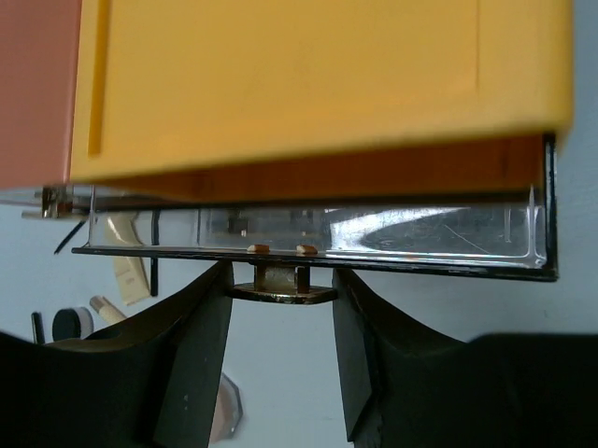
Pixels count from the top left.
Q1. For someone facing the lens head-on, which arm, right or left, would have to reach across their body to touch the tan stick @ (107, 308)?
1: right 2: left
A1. 2: left

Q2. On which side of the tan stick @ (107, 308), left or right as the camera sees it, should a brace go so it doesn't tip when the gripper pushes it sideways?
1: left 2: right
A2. 1: left

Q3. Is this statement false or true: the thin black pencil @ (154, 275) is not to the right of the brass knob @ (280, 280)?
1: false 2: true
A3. 2: true

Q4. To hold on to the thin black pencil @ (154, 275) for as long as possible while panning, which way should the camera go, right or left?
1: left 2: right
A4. 1: left

